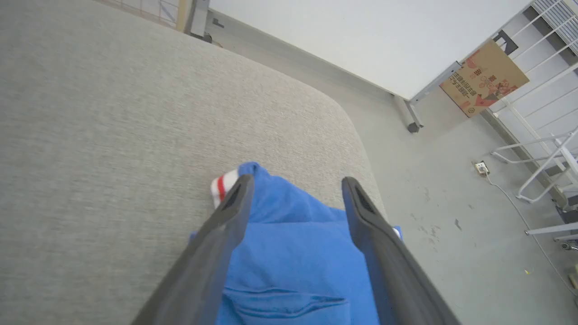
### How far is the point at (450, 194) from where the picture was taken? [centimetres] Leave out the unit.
109.6

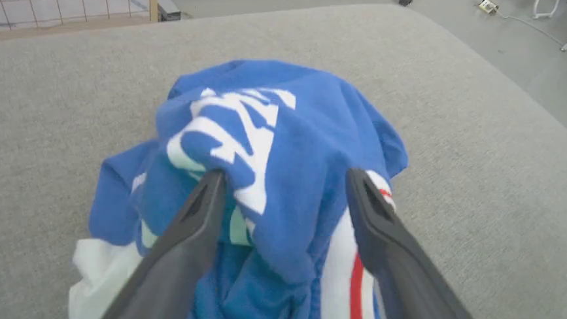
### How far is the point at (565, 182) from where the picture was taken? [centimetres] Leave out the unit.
36.3

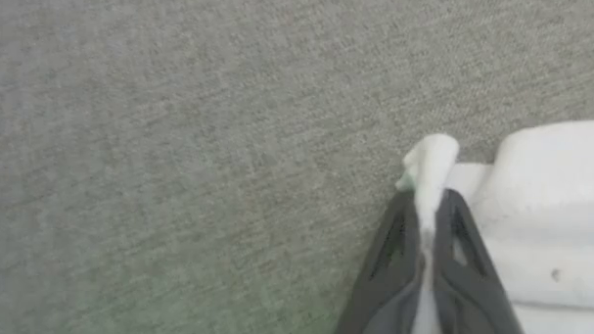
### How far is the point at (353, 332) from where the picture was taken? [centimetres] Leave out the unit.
7.2

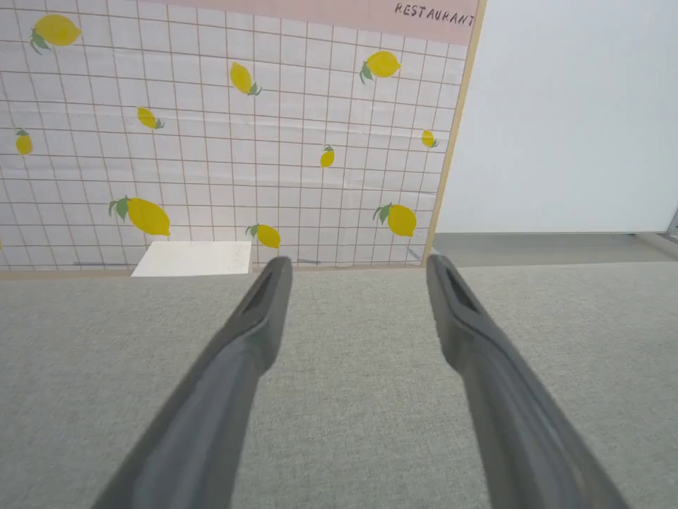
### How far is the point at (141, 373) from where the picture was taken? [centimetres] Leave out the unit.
21.4

